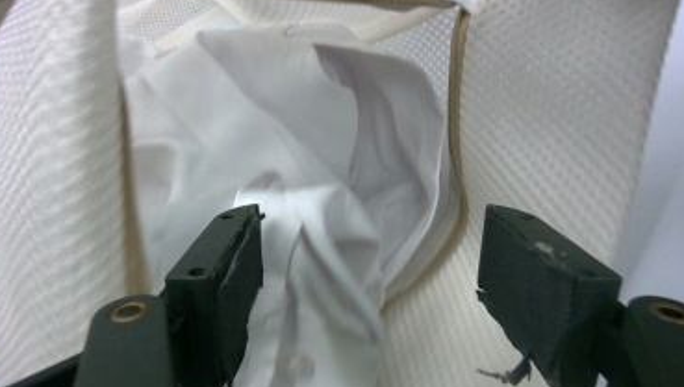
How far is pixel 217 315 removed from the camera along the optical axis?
0.220ft

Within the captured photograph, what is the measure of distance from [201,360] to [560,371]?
0.065 metres

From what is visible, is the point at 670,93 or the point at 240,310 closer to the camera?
the point at 240,310

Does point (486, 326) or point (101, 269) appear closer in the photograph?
point (101, 269)

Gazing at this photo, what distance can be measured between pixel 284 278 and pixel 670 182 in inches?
7.92

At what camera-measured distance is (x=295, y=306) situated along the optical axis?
0.372ft

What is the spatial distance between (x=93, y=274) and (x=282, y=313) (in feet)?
0.157

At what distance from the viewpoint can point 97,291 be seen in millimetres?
84

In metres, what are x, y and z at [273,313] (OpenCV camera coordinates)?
(-0.019, 0.033, 0.110)

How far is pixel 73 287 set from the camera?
0.279ft

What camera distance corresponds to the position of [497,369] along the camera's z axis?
0.501ft

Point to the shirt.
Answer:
(317,169)

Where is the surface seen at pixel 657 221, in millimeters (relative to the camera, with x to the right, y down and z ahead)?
(147, 13, 186)

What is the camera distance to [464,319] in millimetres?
169

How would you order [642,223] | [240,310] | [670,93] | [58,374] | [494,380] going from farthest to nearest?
[670,93] → [642,223] → [494,380] → [240,310] → [58,374]

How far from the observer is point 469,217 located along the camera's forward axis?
195mm

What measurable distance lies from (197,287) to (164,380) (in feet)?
0.059

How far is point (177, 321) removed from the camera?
65mm
